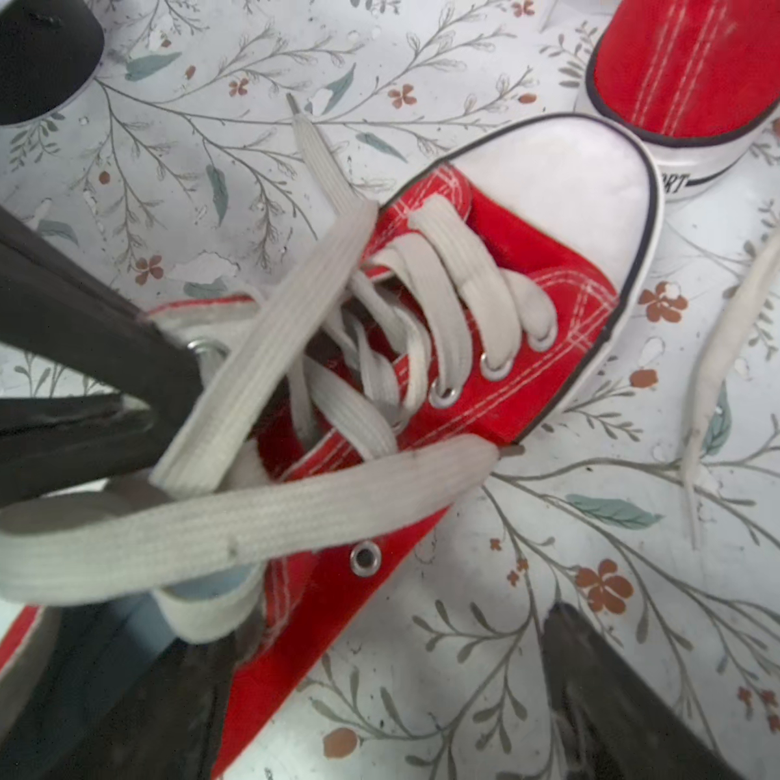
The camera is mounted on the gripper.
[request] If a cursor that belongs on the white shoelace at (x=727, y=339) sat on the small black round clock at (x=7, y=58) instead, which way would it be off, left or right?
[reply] left
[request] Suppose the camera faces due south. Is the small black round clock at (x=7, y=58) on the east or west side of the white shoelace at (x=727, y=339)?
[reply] east
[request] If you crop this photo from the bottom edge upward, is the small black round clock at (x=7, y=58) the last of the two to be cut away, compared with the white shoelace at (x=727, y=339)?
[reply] yes
